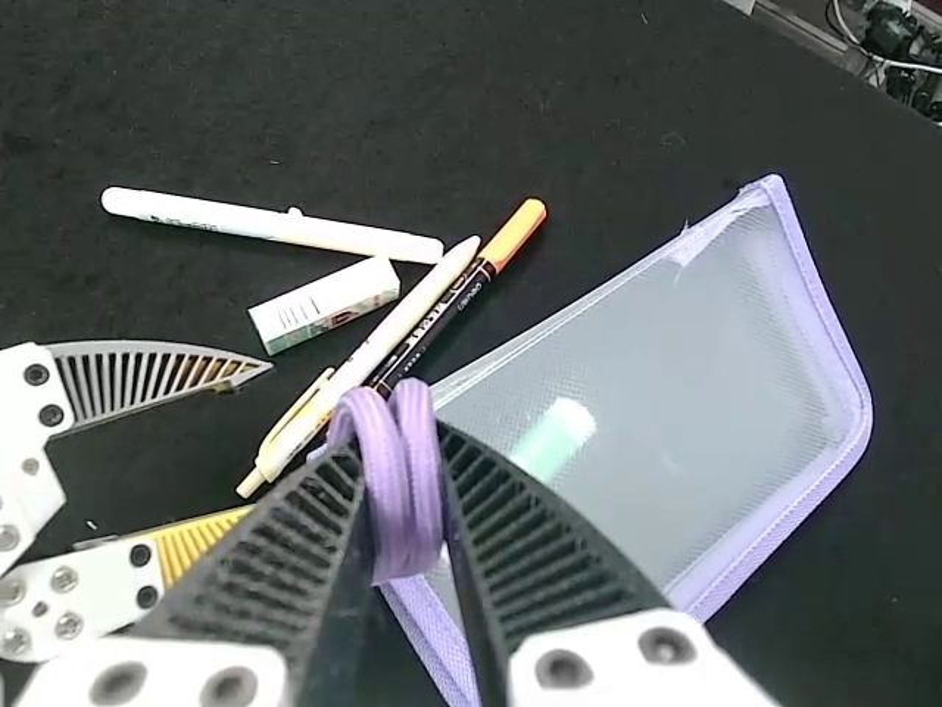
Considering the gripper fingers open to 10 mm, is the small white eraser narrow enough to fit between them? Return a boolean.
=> false
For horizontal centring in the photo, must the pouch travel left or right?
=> left
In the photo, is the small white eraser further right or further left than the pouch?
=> left
